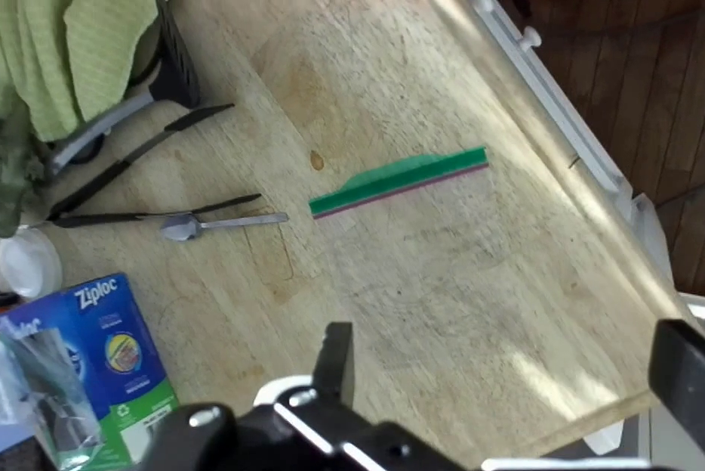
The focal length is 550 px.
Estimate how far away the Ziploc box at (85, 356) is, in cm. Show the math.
Real span ≈ 19.2 cm
Edges: (58, 291), (131, 464)
Apparent span = √((131 − 58)² + (464 − 291)²) = 188 px
Distance from the camera = focal length × real span / apparent span = 550 × 19.2 / 188 = 56.2 cm
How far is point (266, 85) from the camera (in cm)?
49.3
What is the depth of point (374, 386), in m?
0.527
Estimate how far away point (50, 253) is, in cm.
65.3
